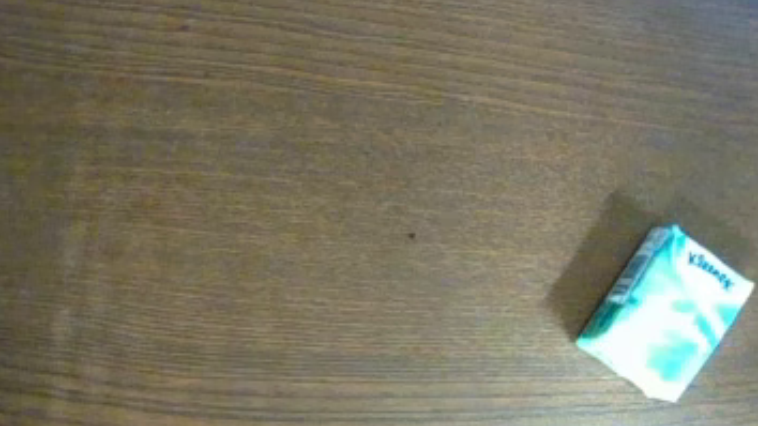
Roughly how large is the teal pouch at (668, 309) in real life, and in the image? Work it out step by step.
Actual size: about 7.5 cm
Edge pixels: (622, 375), (709, 253)
Apparent size = sqrt((709 - 622)^2 + (375 - 253)^2) = 150 px
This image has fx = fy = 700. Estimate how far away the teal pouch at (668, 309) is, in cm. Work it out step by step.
Distance = focal length * actual size / apparent size = 700 * 7.5 / 150 = 35.0 cm
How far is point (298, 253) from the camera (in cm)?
34.5
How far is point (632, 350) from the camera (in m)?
0.34
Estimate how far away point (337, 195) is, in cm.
34.9
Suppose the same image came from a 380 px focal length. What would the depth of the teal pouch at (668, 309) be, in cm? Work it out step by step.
Distance = focal length * actual size / apparent size = 380 * 7.5 / 150 = 19.0 cm
